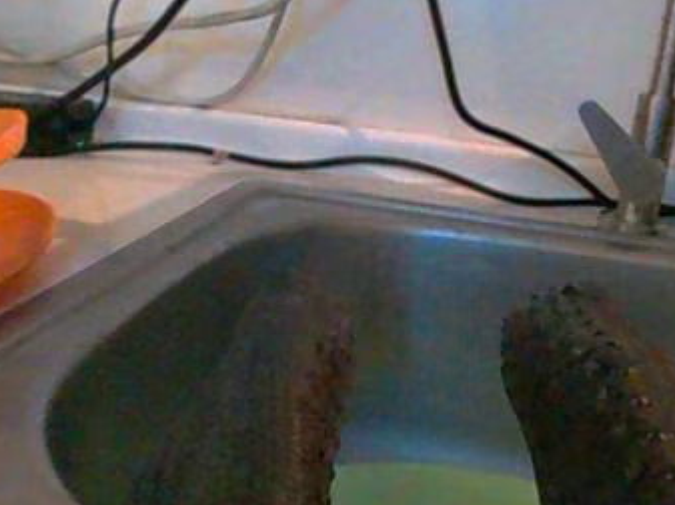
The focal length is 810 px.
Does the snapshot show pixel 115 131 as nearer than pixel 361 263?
No

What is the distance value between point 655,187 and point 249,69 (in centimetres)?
29.3

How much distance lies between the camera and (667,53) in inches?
18.59

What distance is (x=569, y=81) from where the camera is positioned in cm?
53.4

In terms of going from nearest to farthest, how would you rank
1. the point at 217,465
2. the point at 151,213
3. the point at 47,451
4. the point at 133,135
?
the point at 217,465 → the point at 47,451 → the point at 151,213 → the point at 133,135

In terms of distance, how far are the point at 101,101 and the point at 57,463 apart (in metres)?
0.42

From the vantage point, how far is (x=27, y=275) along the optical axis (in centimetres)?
34.8

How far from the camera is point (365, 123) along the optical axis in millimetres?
581

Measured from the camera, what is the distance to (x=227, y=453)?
0.225ft

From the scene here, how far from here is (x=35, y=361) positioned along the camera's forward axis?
10.88 inches

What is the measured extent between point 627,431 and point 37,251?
30.6 centimetres

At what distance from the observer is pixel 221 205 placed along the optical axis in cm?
49.0

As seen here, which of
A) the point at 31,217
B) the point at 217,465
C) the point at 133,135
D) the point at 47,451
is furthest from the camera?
the point at 133,135

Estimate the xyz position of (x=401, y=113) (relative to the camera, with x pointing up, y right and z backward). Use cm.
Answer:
(10.0, 4.6, -57.1)

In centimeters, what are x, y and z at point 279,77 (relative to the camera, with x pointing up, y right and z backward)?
(12.7, -4.2, -58.3)

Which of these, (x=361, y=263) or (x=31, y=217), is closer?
(x=31, y=217)

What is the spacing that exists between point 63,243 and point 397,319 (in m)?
0.20

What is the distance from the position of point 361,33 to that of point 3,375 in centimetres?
37.3

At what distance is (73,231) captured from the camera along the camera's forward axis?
1.366ft

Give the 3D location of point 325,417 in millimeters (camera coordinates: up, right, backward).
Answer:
(-16, -1, -78)

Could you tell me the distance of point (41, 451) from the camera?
0.23 metres

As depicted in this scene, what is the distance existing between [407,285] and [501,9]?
198 millimetres
